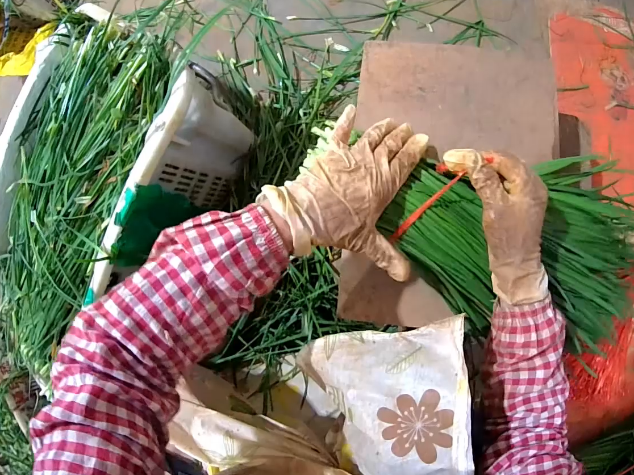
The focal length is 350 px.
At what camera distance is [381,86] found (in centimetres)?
40.8

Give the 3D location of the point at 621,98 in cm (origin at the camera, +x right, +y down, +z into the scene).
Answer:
(69.5, -31.9, 52.7)

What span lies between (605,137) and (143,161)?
87.1 cm

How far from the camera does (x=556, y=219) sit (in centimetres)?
31.4

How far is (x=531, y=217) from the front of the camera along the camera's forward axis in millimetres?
251

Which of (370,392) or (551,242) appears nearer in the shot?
(370,392)

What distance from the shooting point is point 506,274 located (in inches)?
10.70

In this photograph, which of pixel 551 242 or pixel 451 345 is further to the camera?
pixel 551 242

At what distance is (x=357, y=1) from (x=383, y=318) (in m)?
0.71

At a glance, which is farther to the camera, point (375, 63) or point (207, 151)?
point (207, 151)

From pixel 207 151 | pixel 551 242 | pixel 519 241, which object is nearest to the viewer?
pixel 519 241

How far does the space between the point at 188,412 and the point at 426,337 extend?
1.015ft

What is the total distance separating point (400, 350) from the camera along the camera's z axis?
0.29 meters

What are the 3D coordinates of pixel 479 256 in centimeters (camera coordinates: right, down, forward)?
(15.9, 2.1, 31.7)

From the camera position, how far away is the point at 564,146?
0.46 metres

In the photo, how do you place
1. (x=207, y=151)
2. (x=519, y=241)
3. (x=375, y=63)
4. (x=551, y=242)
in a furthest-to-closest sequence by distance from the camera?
(x=207, y=151) > (x=375, y=63) > (x=551, y=242) > (x=519, y=241)

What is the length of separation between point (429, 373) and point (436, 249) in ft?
0.41

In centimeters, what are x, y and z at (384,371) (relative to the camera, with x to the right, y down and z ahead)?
(5.4, 11.5, 27.8)

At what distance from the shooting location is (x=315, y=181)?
0.31 meters

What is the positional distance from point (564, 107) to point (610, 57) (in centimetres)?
22.8

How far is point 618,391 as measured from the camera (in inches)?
20.35

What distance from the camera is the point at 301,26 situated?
721 mm

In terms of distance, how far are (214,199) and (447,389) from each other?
53.4 centimetres
